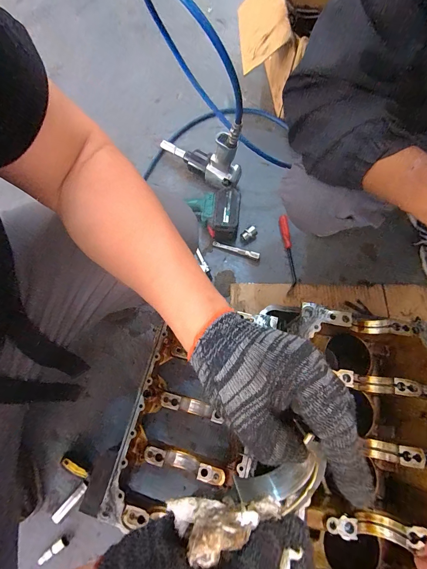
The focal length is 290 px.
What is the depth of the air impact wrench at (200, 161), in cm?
72.6
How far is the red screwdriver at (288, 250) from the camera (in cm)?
73.8
